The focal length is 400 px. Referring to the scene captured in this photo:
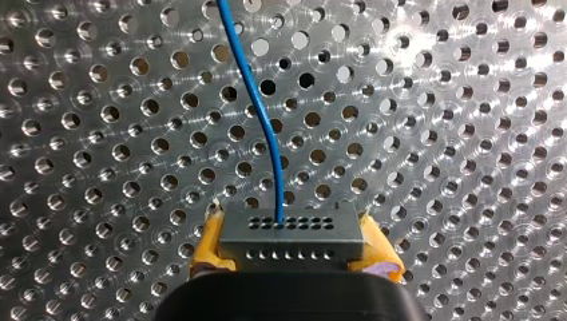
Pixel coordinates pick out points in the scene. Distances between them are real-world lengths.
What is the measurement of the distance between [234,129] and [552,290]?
0.712ft

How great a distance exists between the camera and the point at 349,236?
119mm

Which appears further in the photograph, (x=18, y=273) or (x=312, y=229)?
(x=18, y=273)

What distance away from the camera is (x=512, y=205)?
0.748ft

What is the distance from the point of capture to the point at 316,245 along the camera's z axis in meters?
0.117

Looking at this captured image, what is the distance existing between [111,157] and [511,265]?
233 mm

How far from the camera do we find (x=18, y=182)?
0.687ft

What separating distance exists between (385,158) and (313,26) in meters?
0.078

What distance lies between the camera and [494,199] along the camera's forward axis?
227 mm

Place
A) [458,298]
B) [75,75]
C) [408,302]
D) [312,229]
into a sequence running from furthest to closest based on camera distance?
[458,298] > [75,75] > [312,229] > [408,302]

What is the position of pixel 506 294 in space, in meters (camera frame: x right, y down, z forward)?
(0.133, 0.074, 0.243)

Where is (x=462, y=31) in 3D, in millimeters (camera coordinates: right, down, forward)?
(88, -70, 202)

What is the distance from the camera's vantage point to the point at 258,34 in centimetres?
19.7

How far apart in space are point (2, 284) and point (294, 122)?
0.608 ft

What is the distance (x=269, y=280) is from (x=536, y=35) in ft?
0.662

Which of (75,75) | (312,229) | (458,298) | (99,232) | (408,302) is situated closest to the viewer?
(408,302)

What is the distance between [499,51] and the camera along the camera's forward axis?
0.208 metres

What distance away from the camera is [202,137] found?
21.3cm

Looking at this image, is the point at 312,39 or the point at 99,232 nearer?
the point at 312,39

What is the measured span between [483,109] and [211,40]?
145 mm

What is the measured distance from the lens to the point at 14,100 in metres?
0.199

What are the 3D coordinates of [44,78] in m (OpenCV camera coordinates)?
(-0.117, -0.046, 0.197)

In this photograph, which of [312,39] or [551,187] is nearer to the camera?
[312,39]
